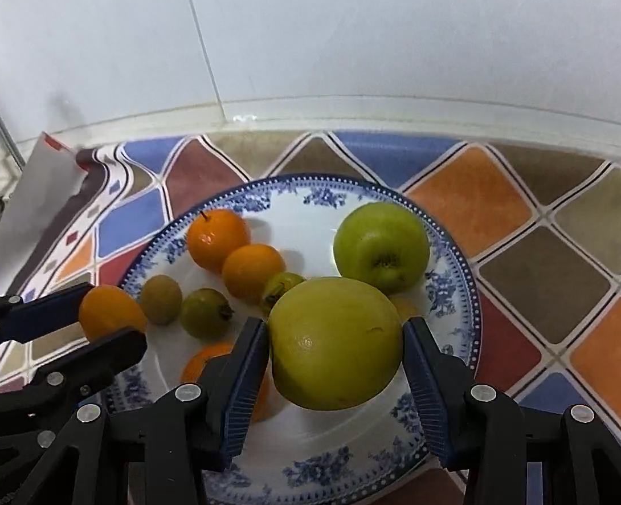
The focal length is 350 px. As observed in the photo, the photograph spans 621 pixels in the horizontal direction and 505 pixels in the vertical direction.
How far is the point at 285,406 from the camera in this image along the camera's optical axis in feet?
0.514

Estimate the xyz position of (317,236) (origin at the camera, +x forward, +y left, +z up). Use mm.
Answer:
(224, -5, 10)

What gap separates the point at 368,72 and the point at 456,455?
9.05 inches

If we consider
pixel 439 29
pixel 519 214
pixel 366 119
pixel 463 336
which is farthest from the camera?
pixel 366 119

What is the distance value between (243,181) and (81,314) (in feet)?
0.570

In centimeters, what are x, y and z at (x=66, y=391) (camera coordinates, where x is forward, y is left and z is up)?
(9.5, 8.7, -5.0)

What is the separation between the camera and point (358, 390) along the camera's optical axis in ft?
0.345

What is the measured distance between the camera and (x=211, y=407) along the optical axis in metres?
0.076

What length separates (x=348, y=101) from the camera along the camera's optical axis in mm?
237

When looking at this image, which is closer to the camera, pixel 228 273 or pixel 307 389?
pixel 307 389

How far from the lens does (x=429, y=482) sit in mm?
122

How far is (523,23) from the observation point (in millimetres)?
154

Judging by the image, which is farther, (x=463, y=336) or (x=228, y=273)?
(x=228, y=273)

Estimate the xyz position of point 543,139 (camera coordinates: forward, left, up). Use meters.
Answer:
(0.193, -0.159, 0.076)

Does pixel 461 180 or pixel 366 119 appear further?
pixel 366 119

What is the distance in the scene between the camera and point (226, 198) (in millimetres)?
255

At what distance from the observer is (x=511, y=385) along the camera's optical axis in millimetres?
142

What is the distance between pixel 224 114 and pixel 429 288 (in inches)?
8.56

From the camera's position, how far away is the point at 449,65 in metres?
0.194

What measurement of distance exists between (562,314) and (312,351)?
0.488 ft

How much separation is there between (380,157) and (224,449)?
205 millimetres

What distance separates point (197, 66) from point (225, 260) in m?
0.170

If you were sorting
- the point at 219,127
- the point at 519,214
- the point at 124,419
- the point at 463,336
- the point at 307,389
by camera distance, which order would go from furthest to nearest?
1. the point at 219,127
2. the point at 519,214
3. the point at 463,336
4. the point at 307,389
5. the point at 124,419
